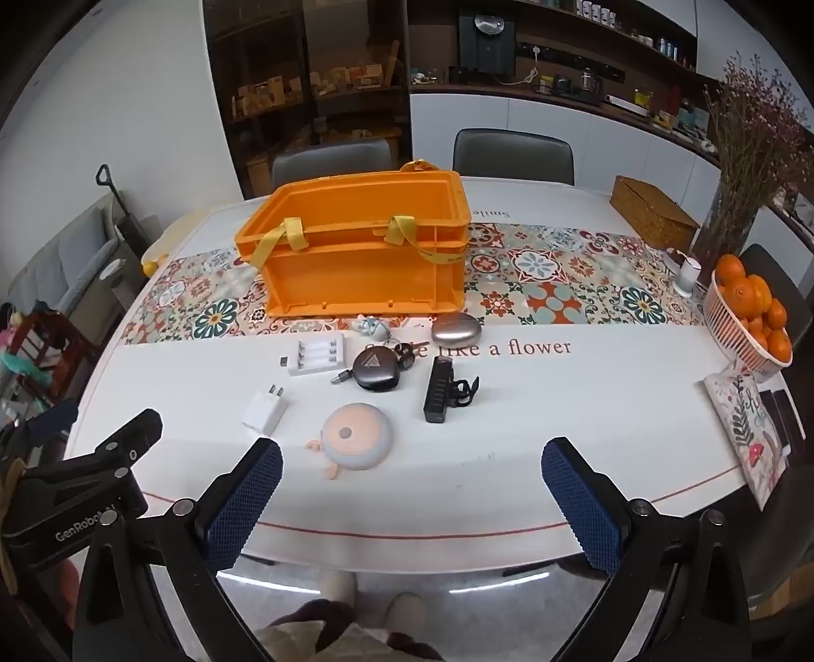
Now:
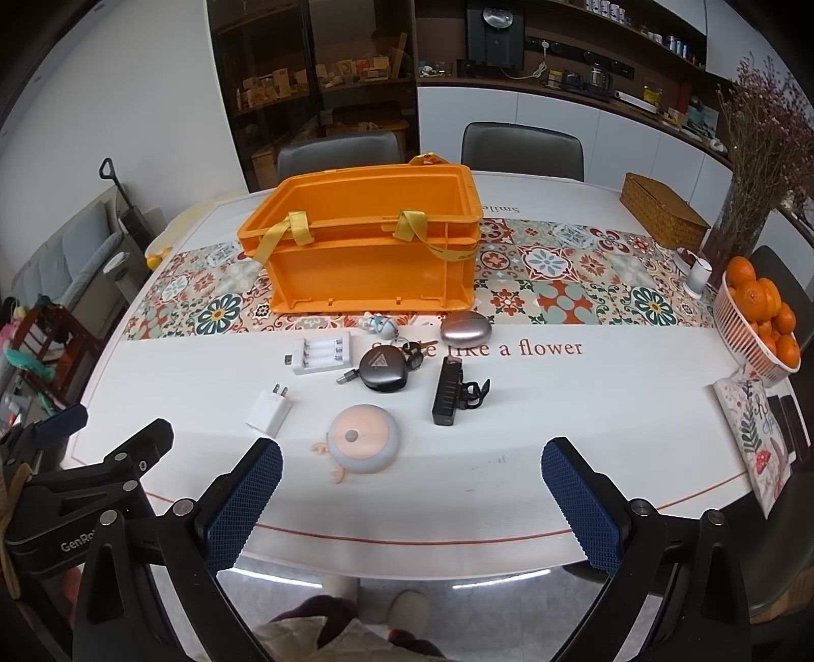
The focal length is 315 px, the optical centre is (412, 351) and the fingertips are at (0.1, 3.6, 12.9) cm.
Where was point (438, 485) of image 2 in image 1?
[429, 481]
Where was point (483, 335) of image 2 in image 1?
[473, 336]
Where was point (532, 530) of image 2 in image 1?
[522, 524]
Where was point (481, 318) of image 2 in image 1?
[470, 319]
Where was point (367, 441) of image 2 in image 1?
[360, 438]
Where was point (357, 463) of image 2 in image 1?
[351, 460]
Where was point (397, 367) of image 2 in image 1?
[389, 367]
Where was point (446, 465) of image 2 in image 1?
[437, 461]
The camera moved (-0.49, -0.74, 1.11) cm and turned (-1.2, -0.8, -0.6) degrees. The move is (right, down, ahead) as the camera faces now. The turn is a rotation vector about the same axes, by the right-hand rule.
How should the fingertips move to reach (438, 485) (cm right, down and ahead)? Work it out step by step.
Match in image 1: (429, 481)
Lens distortion: too large to triangulate
Estimated depth ≈ 28.3 cm
Right of the camera ≈ 2.5 cm
Down from the camera ≈ 12.9 cm
From the fingertips = (right, down, depth) - fingertips = (2.5, 12.9, 28.3) - (0.1, 3.6, 12.9) = (2.4, 9.3, 15.4) cm
Between the fingers? no
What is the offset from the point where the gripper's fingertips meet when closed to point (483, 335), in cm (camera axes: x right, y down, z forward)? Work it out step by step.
Match in image 1: (473, 336)
Lens distortion: small
Without the rotation = (473, 336) rotated by (1.2, 0.8, 0.6) degrees = (478, 330)
Parallax in x = 478 - 483 = -5 px, too small to triangulate
Estimated depth ≈ 36.6 cm
Right of the camera ≈ 8.5 cm
Down from the camera ≈ -1.8 cm
From the fingertips = (right, down, depth) - fingertips = (8.5, -1.8, 36.6) - (0.1, 3.6, 12.9) = (8.4, -5.4, 23.7) cm
Between the fingers? no
